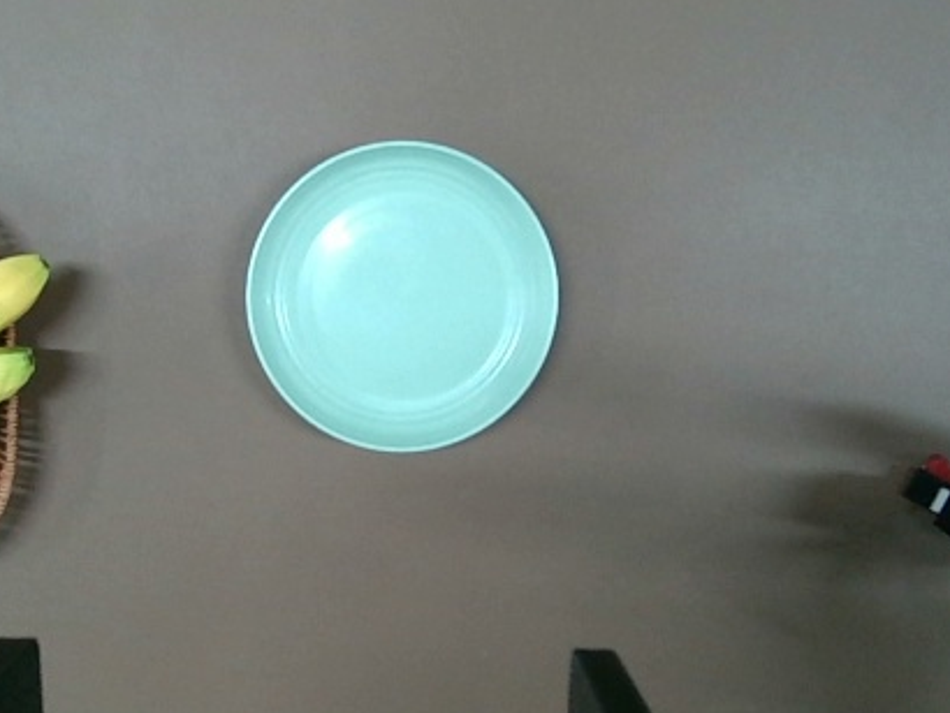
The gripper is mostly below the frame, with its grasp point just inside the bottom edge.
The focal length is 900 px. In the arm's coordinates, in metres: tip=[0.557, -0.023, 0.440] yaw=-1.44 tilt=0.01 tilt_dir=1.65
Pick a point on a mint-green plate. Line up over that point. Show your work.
Mint-green plate: at (404, 290)
Where the gripper would land: (357, 396)
Error right in the image ≈ 0.032 m
Error up in the image ≈ 0.069 m
Image right, in the arm's axes = (cos(yaw), sin(yaw)) = (cos(-1.44), sin(-1.44)) = (0.130, -0.991)
Image up, in the arm's axes = (-sin(yaw), cos(yaw)) = (0.991, 0.130)
Move = error right × image right + error up × image up = 0.032 × (0.130, -0.991) + 0.069 × (0.991, 0.130) = (0.073, -0.023) m
Target = tip + move = (0.557, -0.023) + (0.073, -0.023) = (0.630, -0.046) m
Length of the move = √(0.073² + (-0.023)²) = 0.077 m
Lined up to begin with (within 0.02 m)? 0.077 ≥ 0.02, so no
